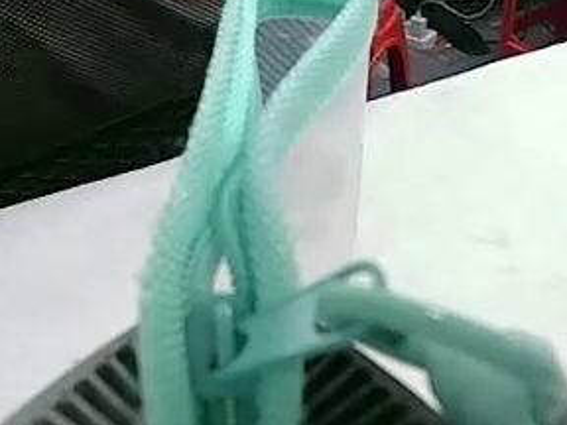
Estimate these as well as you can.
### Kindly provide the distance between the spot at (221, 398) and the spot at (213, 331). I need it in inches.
0.3 inches

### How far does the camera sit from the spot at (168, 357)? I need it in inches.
3.9 inches

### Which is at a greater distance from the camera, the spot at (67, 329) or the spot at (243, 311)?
The spot at (67, 329)

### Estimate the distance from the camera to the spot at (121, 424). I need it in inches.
4.0 inches

